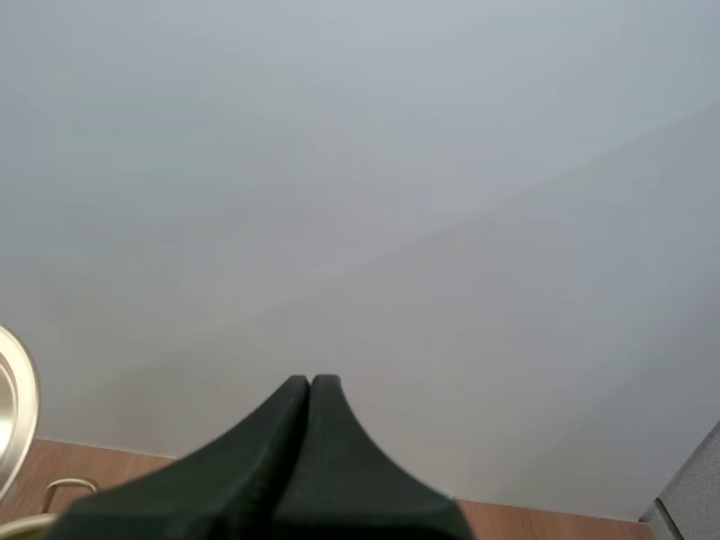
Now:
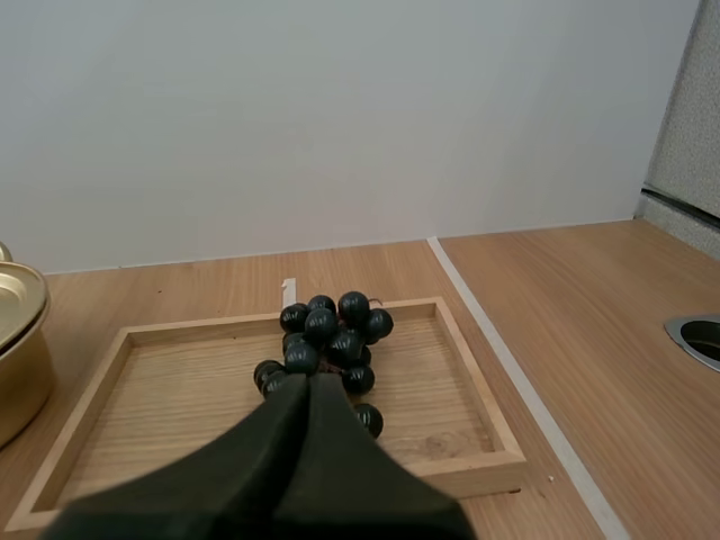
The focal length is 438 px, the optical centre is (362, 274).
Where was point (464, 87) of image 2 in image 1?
[505, 410]
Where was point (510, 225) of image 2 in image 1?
[520, 500]
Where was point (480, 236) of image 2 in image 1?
[491, 505]
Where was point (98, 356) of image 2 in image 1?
out of view
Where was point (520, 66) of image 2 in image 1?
[559, 407]
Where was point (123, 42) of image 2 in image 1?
[230, 332]
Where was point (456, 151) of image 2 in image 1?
[486, 446]
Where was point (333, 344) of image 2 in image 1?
out of view
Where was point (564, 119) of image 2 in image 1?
[590, 445]
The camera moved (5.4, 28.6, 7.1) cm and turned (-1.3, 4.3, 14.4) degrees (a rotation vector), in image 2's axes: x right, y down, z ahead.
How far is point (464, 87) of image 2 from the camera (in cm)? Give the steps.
In image 1: (505, 410)
Lens distortion: small
Corrected for the turn = (505, 410) rotated by (1.3, -4.3, -14.4) degrees = (496, 362)
Disparity in y = 362 − 87 = 275 px
Pixels from centre = 362 − 274 = 88 px
Depth = (focal length × move down − pixels from centre × move ahead) ÷ disparity = (438 × 28.6 − 88 × 7.1) ÷ 275 = (12526.8 − 624.8) ÷ 275 = 11902 ÷ 275 = 43.3 cm
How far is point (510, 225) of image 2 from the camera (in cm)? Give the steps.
In image 1: (520, 500)
Lens distortion: small
Corrected for the turn = (520, 500) rotated by (1.3, -4.3, -14.4) degrees = (530, 441)
Disparity in y = 441 − 225 = 216 px
Pixels from centre = 441 − 274 = 167 px
Depth = (focal length × move down − pixels from centre × move ahead) ÷ disparity = (438 × 28.6 − 167 × 7.1) ÷ 216 = (12526.8 − 1185.7) ÷ 216 = 11341.1 ÷ 216 = 52.5 cm
